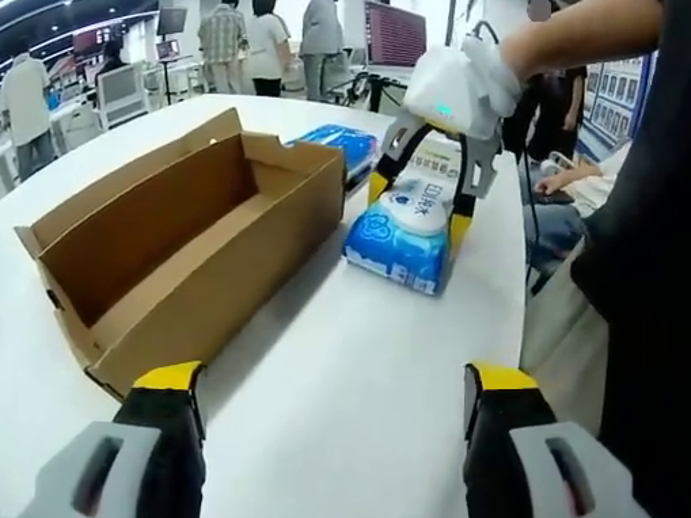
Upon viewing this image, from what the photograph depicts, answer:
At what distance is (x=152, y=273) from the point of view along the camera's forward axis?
0.841ft

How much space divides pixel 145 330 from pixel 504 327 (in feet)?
0.96

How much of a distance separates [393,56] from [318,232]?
2.593 feet

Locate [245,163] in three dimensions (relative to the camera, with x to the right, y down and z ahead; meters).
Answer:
(-0.132, -0.125, 0.346)

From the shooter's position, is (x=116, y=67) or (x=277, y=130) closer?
(x=277, y=130)

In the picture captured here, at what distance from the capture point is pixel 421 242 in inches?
9.77

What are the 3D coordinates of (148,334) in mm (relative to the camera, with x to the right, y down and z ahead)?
(-109, 44, 129)

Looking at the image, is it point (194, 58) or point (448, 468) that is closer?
point (448, 468)

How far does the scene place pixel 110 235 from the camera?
0.21 m

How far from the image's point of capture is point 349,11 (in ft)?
10.98

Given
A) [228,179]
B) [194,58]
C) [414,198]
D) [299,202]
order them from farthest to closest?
[194,58] → [228,179] → [414,198] → [299,202]

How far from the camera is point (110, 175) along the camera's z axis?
0.29 m

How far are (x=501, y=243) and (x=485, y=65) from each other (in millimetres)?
258

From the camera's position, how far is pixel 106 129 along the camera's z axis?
1.64 metres

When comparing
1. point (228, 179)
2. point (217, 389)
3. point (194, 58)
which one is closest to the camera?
point (217, 389)

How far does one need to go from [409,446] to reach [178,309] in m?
0.18

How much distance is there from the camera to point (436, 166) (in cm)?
45.2

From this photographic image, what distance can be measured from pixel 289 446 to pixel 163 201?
0.26 m

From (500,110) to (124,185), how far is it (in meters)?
0.45

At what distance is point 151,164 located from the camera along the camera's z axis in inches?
13.62

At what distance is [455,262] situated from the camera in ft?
1.02

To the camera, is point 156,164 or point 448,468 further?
point 156,164

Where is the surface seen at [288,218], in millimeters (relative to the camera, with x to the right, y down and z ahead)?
(-46, -33, 229)
